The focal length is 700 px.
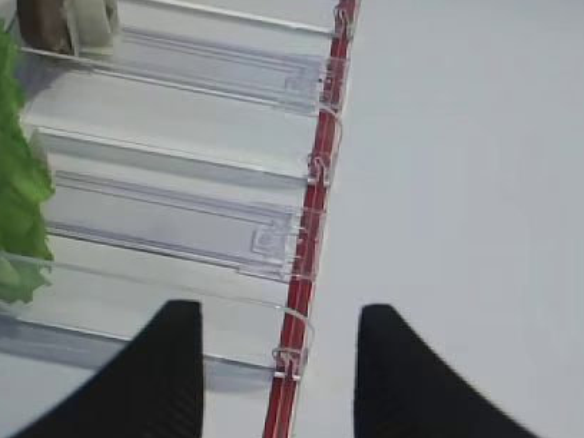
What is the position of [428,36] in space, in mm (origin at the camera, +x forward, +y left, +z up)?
(437, -86, 115)

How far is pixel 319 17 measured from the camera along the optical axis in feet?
1.433

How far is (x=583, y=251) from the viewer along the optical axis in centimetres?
35.7

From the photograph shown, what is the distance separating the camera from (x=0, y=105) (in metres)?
0.254

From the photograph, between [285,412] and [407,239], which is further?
[407,239]

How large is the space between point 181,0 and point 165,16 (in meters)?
0.018

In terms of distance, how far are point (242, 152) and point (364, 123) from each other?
2.84 inches

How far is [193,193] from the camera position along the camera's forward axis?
35.0 cm

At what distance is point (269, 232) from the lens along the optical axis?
0.342m

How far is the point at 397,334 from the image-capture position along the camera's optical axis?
10.5 cm

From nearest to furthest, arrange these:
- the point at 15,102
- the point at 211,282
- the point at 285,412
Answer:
the point at 15,102, the point at 285,412, the point at 211,282

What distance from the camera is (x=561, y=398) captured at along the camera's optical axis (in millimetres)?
310

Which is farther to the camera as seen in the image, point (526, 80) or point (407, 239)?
point (526, 80)

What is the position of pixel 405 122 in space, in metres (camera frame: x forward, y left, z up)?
(0.394, -0.064, 0.055)

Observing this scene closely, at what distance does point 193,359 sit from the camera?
108mm

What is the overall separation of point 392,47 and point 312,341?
204 mm

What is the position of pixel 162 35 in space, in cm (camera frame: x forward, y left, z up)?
(41.2, 7.7, 10.9)

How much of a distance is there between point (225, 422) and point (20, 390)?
84 millimetres

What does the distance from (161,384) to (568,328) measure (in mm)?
284

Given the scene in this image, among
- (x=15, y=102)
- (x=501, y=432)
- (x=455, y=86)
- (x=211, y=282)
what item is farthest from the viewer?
(x=455, y=86)

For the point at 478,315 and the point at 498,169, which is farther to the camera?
the point at 498,169

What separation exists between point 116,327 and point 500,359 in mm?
171

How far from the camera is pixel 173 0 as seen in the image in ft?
1.413
